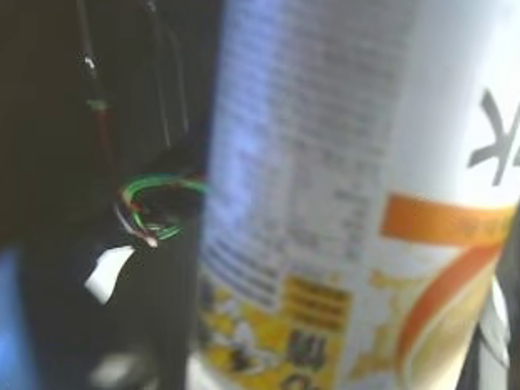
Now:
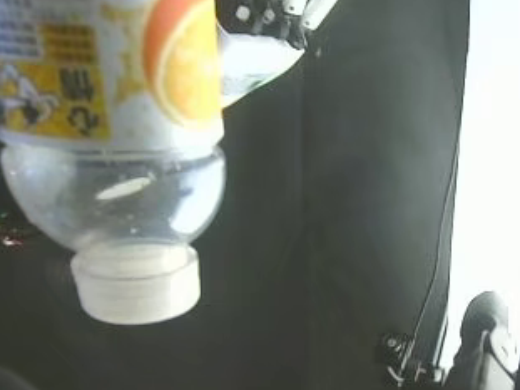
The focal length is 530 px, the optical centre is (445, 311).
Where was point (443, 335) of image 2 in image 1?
out of view
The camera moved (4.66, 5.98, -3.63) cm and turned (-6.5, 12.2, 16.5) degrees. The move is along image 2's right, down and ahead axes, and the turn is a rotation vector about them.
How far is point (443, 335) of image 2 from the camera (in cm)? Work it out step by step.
Match in image 1: out of view, so can't triangulate
Depth by eye ≈ 67.4 cm
